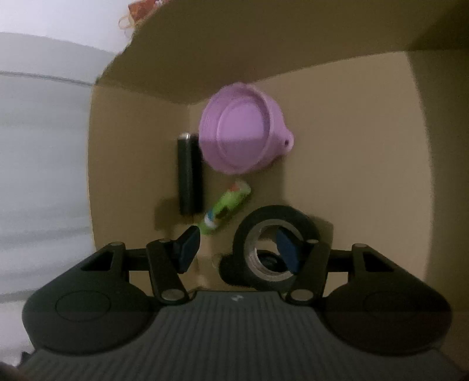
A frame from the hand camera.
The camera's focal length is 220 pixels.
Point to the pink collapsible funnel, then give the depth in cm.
(243, 135), 19 cm
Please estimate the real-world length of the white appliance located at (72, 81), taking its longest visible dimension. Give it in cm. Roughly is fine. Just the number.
No white appliance in this image
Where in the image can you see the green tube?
(226, 207)
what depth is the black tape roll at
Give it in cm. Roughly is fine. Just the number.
16
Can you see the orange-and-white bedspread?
No
